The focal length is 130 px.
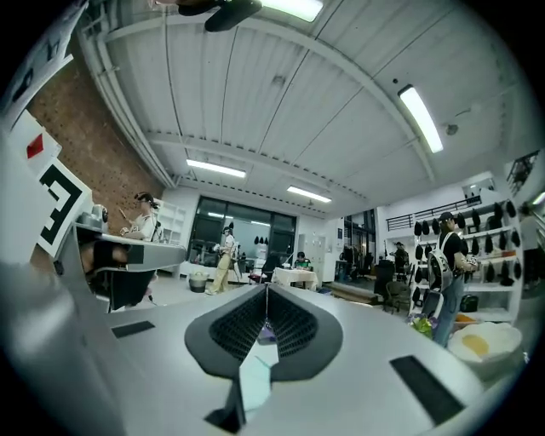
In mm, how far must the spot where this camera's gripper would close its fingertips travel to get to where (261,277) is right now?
3071

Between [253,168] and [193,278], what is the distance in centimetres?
280.0

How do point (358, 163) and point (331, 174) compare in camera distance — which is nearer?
point (358, 163)

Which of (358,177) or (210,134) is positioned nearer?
(210,134)

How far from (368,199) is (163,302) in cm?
543.6

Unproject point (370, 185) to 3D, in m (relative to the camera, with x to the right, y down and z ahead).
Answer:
(2.481, -0.888, 2.572)

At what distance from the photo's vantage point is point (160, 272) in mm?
2995

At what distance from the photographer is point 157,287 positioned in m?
2.047

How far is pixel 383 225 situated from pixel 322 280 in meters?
3.371

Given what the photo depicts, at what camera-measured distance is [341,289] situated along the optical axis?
3263 mm

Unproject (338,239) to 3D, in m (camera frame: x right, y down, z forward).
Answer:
(2.834, 0.724, 4.801)

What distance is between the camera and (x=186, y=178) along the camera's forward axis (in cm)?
354.0

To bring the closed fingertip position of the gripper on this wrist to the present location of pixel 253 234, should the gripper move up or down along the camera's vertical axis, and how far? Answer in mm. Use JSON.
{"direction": "down", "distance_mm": 388}

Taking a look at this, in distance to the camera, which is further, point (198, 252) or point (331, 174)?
point (198, 252)

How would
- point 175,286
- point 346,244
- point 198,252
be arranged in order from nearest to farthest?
point 175,286 < point 198,252 < point 346,244

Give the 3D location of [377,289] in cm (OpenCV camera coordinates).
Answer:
(240.6, 148.2, 213.1)

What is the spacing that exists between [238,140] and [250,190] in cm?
199.3

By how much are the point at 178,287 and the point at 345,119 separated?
439.8cm

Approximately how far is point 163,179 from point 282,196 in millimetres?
3585

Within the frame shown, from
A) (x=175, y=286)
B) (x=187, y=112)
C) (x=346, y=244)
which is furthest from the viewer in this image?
(x=346, y=244)

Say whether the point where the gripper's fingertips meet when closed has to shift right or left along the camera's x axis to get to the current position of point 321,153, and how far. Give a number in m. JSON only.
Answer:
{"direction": "right", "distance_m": 0.970}

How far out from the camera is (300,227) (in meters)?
4.426

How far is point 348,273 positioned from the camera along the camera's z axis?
4470 millimetres

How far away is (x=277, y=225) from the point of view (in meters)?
4.646

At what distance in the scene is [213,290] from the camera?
248.4cm

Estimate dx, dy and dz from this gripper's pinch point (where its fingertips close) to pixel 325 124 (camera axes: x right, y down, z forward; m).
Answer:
(0.831, -1.450, 1.394)

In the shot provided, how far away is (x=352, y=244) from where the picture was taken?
4.561m
